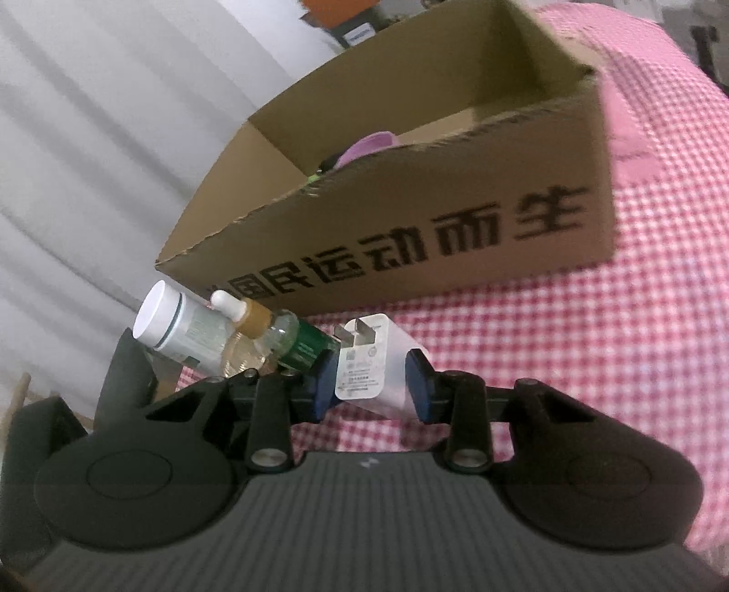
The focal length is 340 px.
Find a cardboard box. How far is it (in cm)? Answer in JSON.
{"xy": [495, 188], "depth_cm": 12.8}
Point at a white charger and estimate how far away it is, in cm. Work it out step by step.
Position in the image: (370, 370)
Edges: (368, 410), (387, 317)
Size in pixels = √((387 − 368)² + (410 − 317)²) = 95 px
Actual size ≈ 4.0 cm
Distance from the camera = focal length × actual size ÷ size in pixels = 340 × 4.0 ÷ 95 = 14.3 cm
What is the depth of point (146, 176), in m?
1.048
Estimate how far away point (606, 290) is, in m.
0.151
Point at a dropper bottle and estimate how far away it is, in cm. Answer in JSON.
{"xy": [279, 334], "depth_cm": 19.2}
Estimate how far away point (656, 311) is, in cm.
12.8
